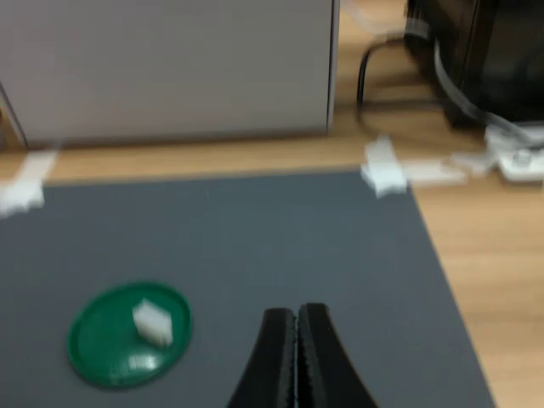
Of the surface at (339, 309) and the surface at (434, 79), the one nearer the lens is the surface at (339, 309).
Between the surface at (385, 344) and the surface at (63, 150), the one closer to the camera is the surface at (385, 344).
The distance from the camera to the surface at (541, 376) is three hundred fifty-five millimetres.
The surface at (434, 79) and the surface at (339, 309) are three hundred ninety-one millimetres apart.
In this image, the depth of the surface at (481, 393) is roughly three hundred forty-three millimetres.
Seen from the camera, the surface at (139, 387) lies at a depth of three hundred fifty-four millimetres.
